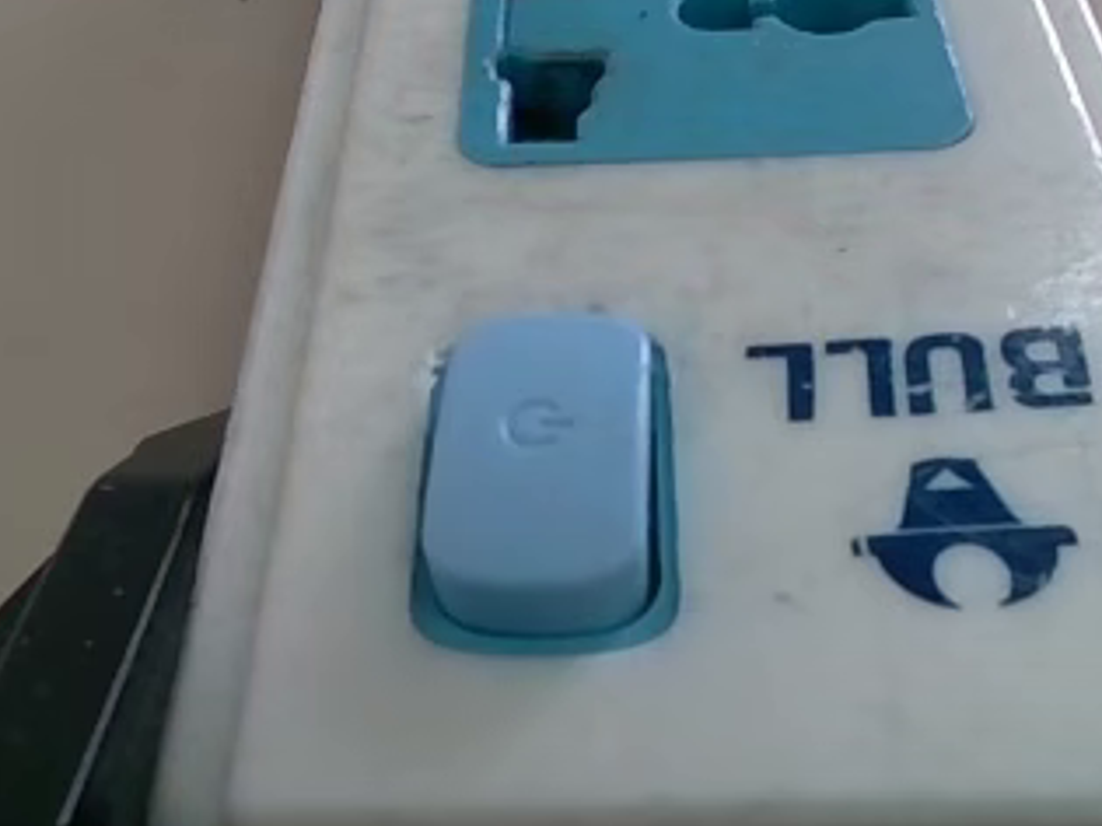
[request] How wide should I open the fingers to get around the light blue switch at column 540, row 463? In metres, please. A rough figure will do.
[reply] About 0.01 m
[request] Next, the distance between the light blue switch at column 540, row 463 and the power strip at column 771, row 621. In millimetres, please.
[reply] About 13 mm
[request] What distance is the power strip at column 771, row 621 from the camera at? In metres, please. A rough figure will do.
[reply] About 0.06 m
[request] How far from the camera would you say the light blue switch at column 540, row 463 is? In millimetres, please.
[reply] About 65 mm
